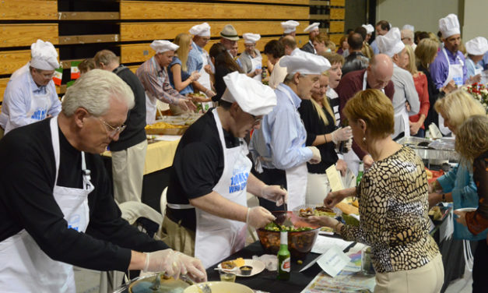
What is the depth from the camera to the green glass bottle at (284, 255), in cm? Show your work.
Edge pixels: (284, 230), (283, 280)
True size across the line of sight ≈ 20.0 cm
Size in the image = √((284 - 283)² + (280 - 230)²) = 50 px
Focal length ≈ 570 px
Distance from the camera = focal length × true size / size in the image = 570 × 20.0 / 50 = 228.0 cm
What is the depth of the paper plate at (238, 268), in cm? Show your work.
Edge pixels: (217, 264), (264, 270)
True size across the line of sight ≈ 19.7 cm
Size in the image = √((264 - 217)² + (270 - 264)²) = 47 px
Distance from the camera = focal length × true size / size in the image = 570 × 19.7 / 47 = 238.9 cm
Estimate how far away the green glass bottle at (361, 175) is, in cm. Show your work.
Edge pixels: (362, 162), (358, 185)
True size across the line of sight ≈ 16.7 cm
Size in the image = √((362 - 358)² + (185 - 162)²) = 23 px
Distance from the camera = focal length × true size / size in the image = 570 × 16.7 / 23 = 413.9 cm
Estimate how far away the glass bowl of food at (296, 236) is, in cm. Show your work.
Edge pixels: (257, 230), (305, 256)
True size across the line of sight ≈ 24.6 cm
Size in the image = √((305 - 257)² + (256 - 230)²) = 55 px
Distance from the camera = focal length × true size / size in the image = 570 × 24.6 / 55 = 254.9 cm
